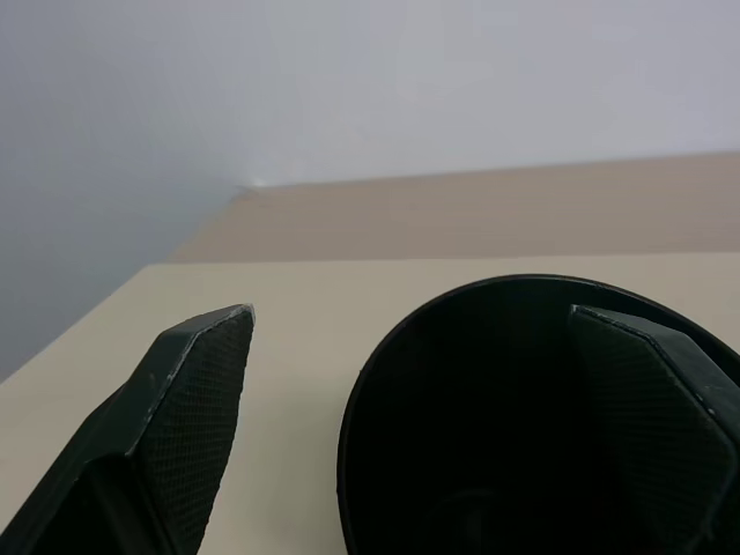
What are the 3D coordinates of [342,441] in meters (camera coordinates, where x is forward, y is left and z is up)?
(0.103, 0.006, -0.037)

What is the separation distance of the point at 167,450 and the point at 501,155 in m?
0.51

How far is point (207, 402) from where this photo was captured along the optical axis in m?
0.07

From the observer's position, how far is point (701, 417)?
60mm

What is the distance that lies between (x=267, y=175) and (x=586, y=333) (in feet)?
1.84

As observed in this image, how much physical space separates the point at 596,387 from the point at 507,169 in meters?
0.47

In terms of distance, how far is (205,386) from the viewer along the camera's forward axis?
0.07 m

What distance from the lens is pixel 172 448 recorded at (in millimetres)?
63

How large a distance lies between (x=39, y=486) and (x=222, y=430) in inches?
1.21

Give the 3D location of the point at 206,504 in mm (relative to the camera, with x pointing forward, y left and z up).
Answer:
(74, 27, -37)

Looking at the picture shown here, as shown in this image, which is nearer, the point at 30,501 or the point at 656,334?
the point at 30,501

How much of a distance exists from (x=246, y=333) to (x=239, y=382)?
0.01 metres

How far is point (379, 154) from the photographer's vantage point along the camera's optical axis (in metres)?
0.55

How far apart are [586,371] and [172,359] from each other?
0.08m

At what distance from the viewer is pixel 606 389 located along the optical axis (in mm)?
85

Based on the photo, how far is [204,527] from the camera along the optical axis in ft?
0.24

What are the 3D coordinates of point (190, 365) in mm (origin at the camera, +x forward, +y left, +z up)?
(69, 28, -13)

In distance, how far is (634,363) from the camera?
0.07m

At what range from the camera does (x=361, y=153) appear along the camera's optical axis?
0.55 metres
